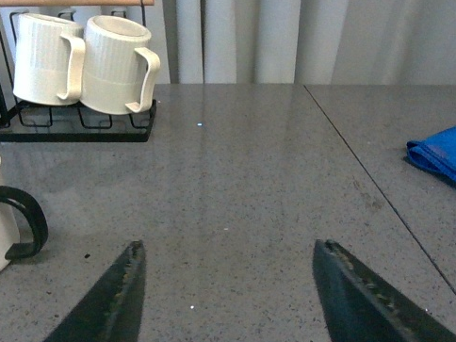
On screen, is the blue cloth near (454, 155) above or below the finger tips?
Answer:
Above.
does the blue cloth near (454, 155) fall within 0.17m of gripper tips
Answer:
Nope.
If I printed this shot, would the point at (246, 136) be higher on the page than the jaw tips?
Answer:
Yep.
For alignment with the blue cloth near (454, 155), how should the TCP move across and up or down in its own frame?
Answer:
Right: 0.281m, down: 0.123m.
